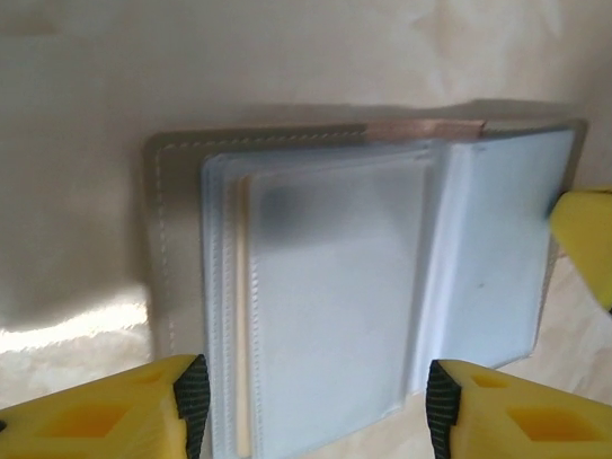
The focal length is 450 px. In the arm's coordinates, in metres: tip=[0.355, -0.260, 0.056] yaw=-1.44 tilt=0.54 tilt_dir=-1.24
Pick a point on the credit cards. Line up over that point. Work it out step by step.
Credit cards: pixel (241, 316)
Where the gripper would land: (267, 319)
Offset right in the picture ≈ -0.006 m
Offset up in the picture ≈ 0.002 m
Picture right, in the arm's axes = (cos(yaw), sin(yaw)) = (cos(-1.44), sin(-1.44)) = (0.130, -0.991)
Picture up, in the arm's axes = (-sin(yaw), cos(yaw)) = (0.991, 0.130)
Move = offset right × picture right + offset up × picture up = -0.006 × (0.130, -0.991) + 0.002 × (0.991, 0.130) = (0.001, 0.006) m
Target = tip + move = (0.355, -0.260) + (0.001, 0.006) = (0.356, -0.254) m
Distance to move = √(0.001² + 0.006²) = 0.006 m
Lined up before the move (within 0.02 m)? 0.006 < 0.02, so yes
